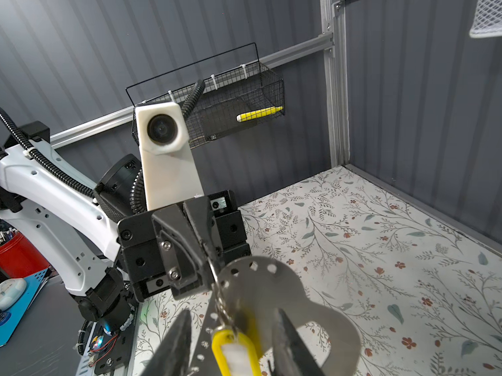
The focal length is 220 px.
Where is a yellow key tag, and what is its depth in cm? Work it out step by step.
Pixel: (234, 350)
Edge pixels: (219, 369), (258, 359)
Apparent span = √((258 - 219)² + (369 - 359)²) = 40 px
Physical span ≈ 1.7 cm
Distance = focal length × physical span / apparent span = 220 × 1.7 / 40 = 9.3 cm
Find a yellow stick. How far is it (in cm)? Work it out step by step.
Pixel: (260, 113)
Edge pixels: (236, 119), (282, 108)
Apparent span = √((282 - 236)² + (119 - 108)²) = 47 px
Physical span ≈ 12.0 cm
Distance = focal length × physical span / apparent span = 220 × 12.0 / 47 = 56.2 cm
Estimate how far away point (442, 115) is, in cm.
45.9
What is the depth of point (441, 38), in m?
0.416
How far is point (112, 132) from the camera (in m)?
0.648
